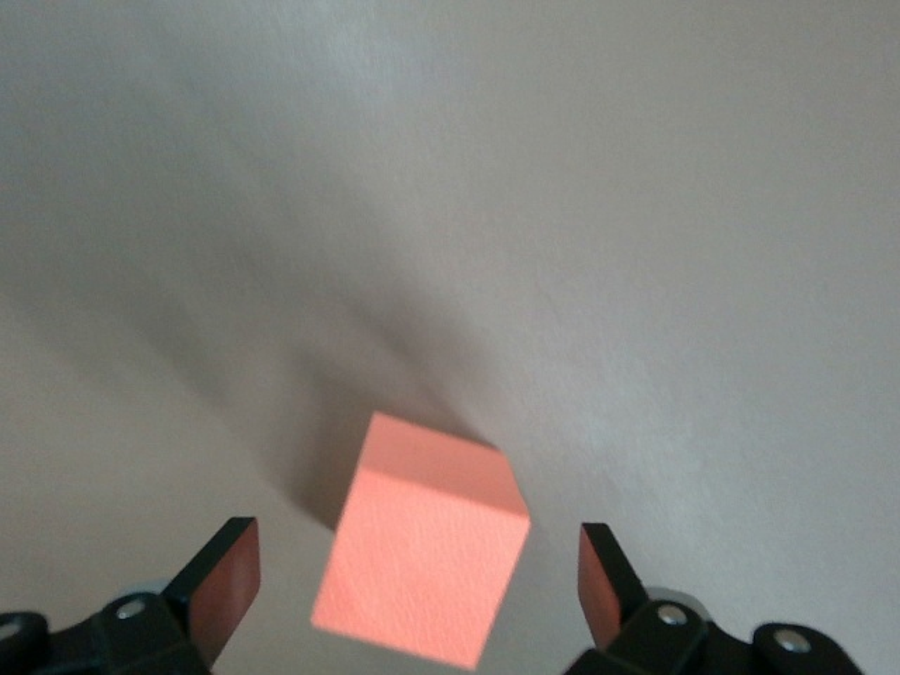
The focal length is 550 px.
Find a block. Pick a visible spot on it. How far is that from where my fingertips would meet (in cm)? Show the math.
Where the fingertips would meet: pixel (420, 549), depth ≈ 16.4 cm
Block: pixel (432, 528), depth ≈ 17.5 cm
Forward = object depth − fingertip depth = 17.5 − 16.4 = 1.1 cm
Right of the fingertips ≈ 0.3 cm
Down from the fingertips ≈ -0.3 cm
Distance = √(forward² + right² + down²) = √(1.1² + 0.3² + (-0.3)²) = 1.2 cm
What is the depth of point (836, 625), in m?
0.260
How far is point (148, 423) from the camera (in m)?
0.227
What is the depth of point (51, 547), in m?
0.234
